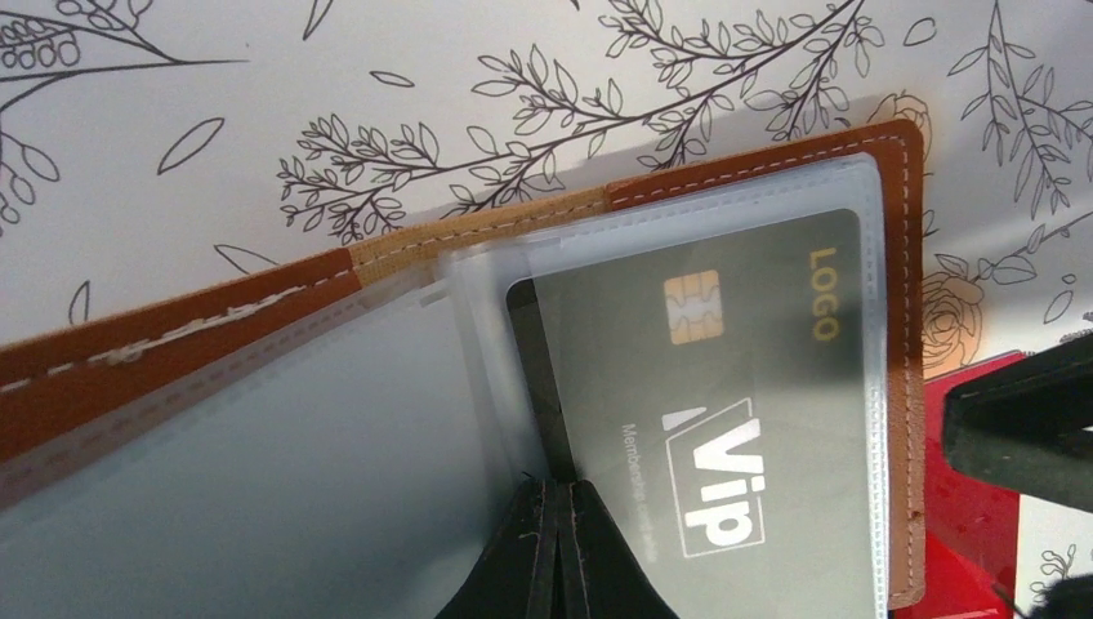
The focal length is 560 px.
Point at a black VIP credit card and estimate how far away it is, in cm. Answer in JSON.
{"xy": [688, 342], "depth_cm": 8.7}
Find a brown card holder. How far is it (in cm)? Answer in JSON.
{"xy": [81, 370], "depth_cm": 7.1}
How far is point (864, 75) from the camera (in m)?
0.096
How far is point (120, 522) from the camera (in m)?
0.072
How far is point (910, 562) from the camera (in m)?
0.121
